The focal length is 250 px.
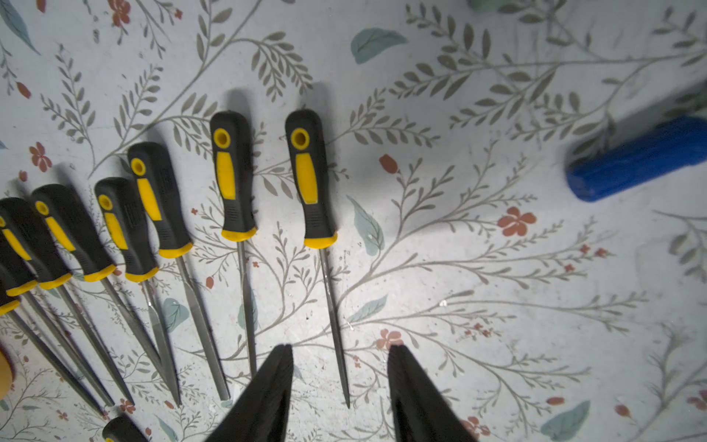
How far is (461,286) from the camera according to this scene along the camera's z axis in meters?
0.130

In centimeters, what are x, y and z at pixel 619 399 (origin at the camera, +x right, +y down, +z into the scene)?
(14.7, 9.1, 13.1)

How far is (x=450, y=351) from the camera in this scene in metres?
0.142

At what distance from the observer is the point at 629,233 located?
0.109 metres

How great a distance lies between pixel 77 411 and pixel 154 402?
104 millimetres

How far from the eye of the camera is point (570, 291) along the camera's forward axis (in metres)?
0.120

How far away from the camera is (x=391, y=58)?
10.7 centimetres

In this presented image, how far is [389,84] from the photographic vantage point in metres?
0.111

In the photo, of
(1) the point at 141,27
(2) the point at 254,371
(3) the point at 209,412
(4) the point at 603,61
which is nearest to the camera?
(4) the point at 603,61

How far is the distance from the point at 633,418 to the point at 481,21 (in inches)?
7.98

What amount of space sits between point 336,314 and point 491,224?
0.096 metres

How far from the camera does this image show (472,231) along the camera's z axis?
121 millimetres

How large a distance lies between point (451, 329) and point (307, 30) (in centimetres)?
15.9

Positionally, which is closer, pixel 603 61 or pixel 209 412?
pixel 603 61

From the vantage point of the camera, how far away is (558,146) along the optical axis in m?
0.105

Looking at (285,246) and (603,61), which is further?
(285,246)

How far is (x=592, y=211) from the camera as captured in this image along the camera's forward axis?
0.109 m

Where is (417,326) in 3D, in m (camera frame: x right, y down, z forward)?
(0.043, 0.059, 0.142)

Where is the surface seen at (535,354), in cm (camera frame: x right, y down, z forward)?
(10.4, 6.9, 13.3)

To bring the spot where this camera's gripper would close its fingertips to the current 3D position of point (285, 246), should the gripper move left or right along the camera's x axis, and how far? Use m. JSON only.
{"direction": "left", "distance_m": 0.034}

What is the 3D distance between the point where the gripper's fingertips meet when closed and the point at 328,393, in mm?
98

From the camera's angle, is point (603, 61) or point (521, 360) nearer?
point (603, 61)

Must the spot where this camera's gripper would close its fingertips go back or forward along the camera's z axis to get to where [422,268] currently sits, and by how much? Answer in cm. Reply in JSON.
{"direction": "forward", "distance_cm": 3.7}

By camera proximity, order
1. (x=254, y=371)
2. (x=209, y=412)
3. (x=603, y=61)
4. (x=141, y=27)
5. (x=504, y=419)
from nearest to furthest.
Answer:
1. (x=603, y=61)
2. (x=141, y=27)
3. (x=504, y=419)
4. (x=254, y=371)
5. (x=209, y=412)

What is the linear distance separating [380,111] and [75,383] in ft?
1.094

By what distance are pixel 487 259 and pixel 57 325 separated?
0.330 meters

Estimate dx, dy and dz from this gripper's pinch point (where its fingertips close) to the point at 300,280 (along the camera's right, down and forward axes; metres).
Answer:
(-0.026, -0.015, 0.054)
